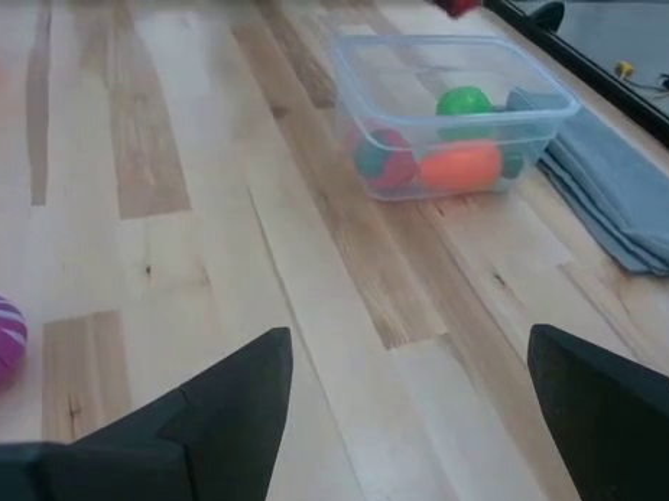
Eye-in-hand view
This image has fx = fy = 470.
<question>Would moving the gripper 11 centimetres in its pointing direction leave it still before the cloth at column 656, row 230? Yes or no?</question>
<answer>yes</answer>
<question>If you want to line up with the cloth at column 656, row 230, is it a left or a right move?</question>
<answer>right</answer>
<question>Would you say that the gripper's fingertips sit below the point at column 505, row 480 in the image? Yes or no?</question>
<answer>no</answer>
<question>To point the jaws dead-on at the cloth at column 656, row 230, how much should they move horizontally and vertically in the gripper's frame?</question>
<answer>22.5 centimetres to the right, 5.2 centimetres down</answer>
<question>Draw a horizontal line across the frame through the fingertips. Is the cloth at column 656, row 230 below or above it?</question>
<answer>above</answer>
